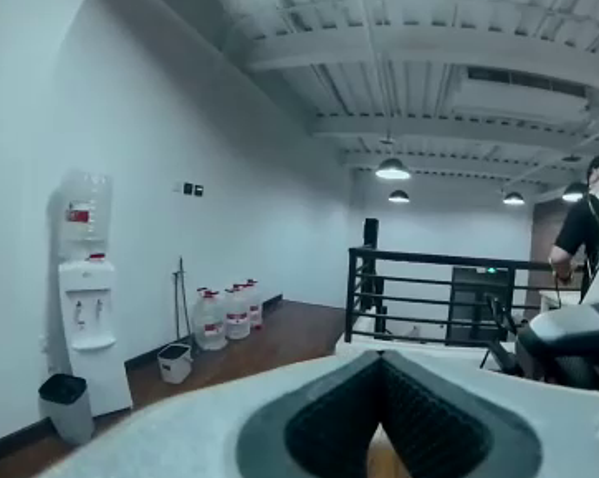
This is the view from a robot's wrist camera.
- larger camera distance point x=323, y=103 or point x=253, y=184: point x=323, y=103
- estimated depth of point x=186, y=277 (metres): 2.23
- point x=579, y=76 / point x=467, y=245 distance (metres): 3.81
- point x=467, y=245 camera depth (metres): 4.30
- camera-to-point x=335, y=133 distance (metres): 3.85
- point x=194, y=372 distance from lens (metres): 1.83
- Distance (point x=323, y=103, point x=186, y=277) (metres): 2.99
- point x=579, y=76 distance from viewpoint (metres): 1.02
